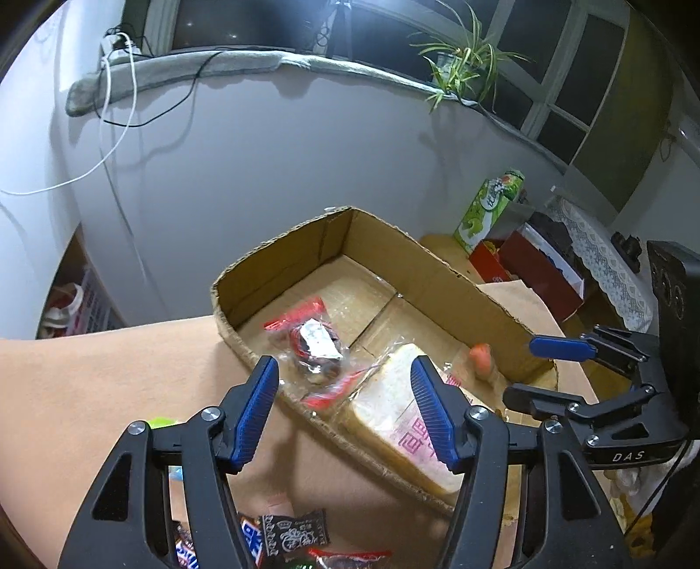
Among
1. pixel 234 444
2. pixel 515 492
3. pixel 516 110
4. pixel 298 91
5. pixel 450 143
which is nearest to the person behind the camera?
pixel 234 444

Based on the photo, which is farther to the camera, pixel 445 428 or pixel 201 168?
pixel 201 168

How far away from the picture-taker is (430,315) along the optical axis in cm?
26.2

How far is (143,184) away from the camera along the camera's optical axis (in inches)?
15.88

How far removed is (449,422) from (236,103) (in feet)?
1.734

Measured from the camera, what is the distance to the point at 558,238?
2.609 ft

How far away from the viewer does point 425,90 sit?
441 mm

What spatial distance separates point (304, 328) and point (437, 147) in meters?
0.606

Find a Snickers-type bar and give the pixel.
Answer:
(250, 539)

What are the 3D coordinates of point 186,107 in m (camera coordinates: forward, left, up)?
(0.332, 0.282, 0.326)

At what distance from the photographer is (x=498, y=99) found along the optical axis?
1188 millimetres

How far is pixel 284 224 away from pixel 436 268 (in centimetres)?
47.1

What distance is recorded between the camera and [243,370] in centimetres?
18.8

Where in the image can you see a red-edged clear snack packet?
(313, 339)

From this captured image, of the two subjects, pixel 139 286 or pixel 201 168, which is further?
pixel 139 286

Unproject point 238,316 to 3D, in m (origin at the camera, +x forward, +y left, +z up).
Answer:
(0.198, 0.083, -0.020)

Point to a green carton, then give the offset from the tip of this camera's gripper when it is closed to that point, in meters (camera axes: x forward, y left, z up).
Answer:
(490, 210), offset (0.588, -0.449, 0.281)

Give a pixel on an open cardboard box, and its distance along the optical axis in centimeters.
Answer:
(446, 280), 23.5 centimeters

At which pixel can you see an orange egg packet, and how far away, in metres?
[481,357], 0.214 metres

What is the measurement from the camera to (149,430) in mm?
60

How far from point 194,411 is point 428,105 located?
0.660 meters

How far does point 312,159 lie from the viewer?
0.514 metres
